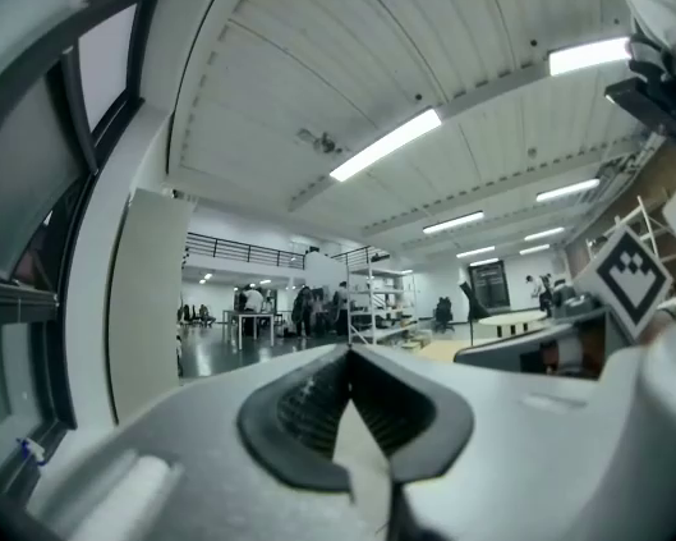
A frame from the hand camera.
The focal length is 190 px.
Q: Give me the range from the camera to the surface at (418,127). Give it in feet.
A: ~4.1 ft.
Q: How far does the camera sit from the surface at (390,133), in feet?
A: ~4.4 ft.
Q: Q: distance between the surface at (504,189) and the surface at (418,127), in feet?
A: ~7.6 ft.
